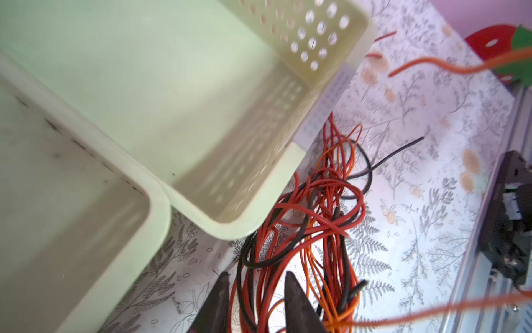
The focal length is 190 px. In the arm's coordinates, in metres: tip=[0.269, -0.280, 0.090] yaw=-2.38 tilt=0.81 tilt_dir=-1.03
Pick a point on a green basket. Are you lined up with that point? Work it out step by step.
Green basket: at (230, 227)
Going straight down, the gripper lands at: (236, 265)
Error right in the image ≈ -0.015 m
Error up in the image ≈ 0.024 m
Image right, in the arm's axes = (cos(yaw), sin(yaw)) = (cos(-2.38), sin(-2.38)) = (-0.724, -0.690)
Image up, in the arm's axes = (-sin(yaw), cos(yaw)) = (0.690, -0.724)
Move = error right × image right + error up × image up = -0.015 × (-0.724, -0.690) + 0.024 × (0.690, -0.724) = (0.027, -0.007) m
New position = tip + move = (0.269, -0.280) + (0.027, -0.007) = (0.296, -0.287) m
Distance to move = √(0.027² + (-0.007)²) = 0.028 m
Lined up (within 0.02 m)? 0.028 ≥ 0.02, so no
